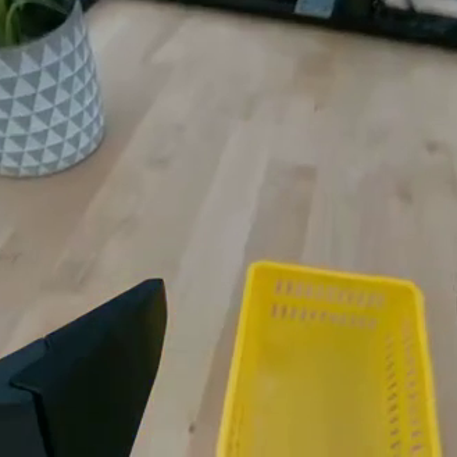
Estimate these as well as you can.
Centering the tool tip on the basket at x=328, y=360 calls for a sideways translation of three centimetres right.
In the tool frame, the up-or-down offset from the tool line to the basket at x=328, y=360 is fifteen centimetres down.
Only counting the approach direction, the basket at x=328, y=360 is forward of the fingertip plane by sixteen centimetres.
